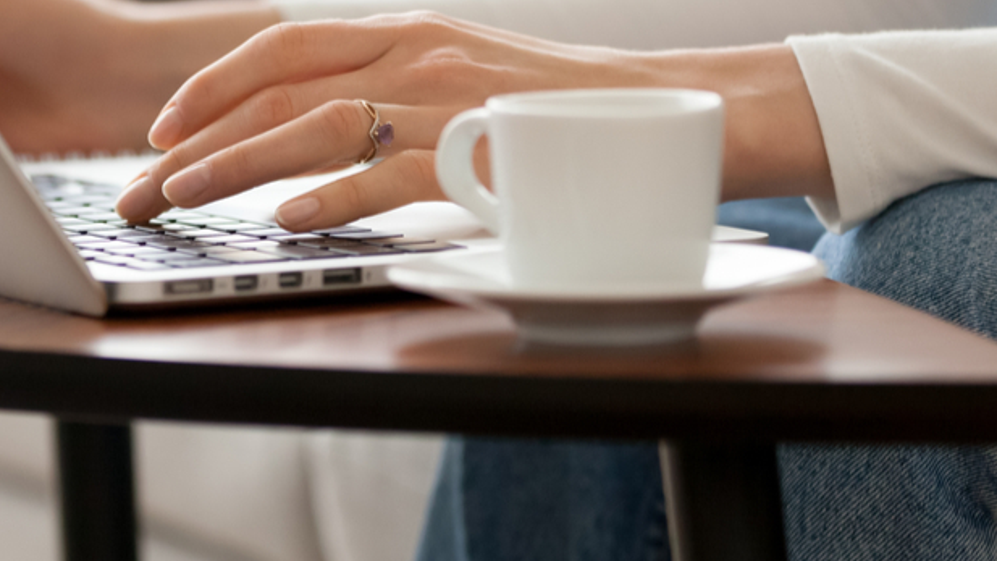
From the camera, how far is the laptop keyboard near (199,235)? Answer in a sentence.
From the look of it, the laptop keyboard near (199,235) is 89.1 cm from the camera.

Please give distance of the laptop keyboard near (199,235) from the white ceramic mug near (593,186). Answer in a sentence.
The vector from the laptop keyboard near (199,235) to the white ceramic mug near (593,186) has a length of 22.1 cm.

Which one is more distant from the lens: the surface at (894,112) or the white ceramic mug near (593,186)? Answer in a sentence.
As for the surface at (894,112) and the white ceramic mug near (593,186), the farther away is the surface at (894,112).

